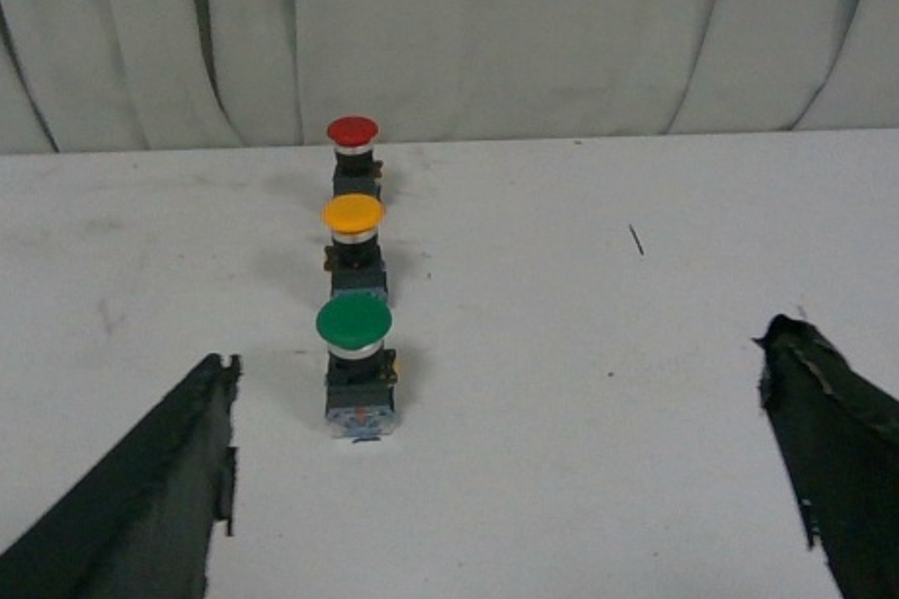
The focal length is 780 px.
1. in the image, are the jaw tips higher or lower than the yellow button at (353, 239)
Lower.
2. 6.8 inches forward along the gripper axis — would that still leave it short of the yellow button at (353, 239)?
Yes.
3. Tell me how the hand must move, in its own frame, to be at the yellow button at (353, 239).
Left by 1.6 inches; down by 7.8 inches; forward by 12.6 inches.
